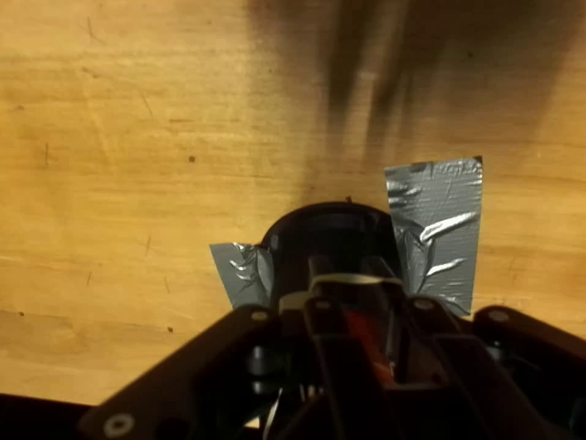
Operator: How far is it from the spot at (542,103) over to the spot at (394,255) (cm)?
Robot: Just about 10.8 centimeters.
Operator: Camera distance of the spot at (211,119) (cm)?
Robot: Around 23.3 centimeters.
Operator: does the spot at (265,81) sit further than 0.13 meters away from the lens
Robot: Yes
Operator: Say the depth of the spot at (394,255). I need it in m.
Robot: The camera is 0.269 meters from the spot at (394,255).
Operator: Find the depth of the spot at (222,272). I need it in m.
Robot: 0.306 meters, roughly.
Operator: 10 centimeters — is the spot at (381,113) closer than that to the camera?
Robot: No
